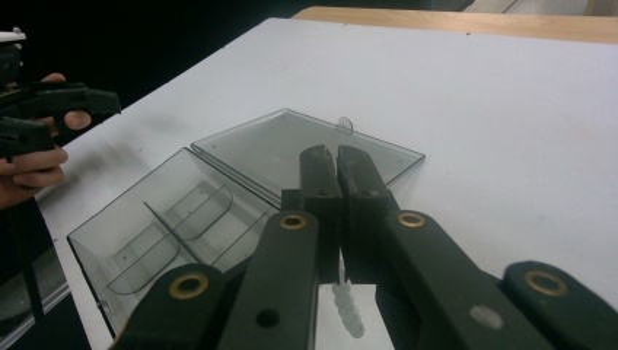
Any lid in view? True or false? True.
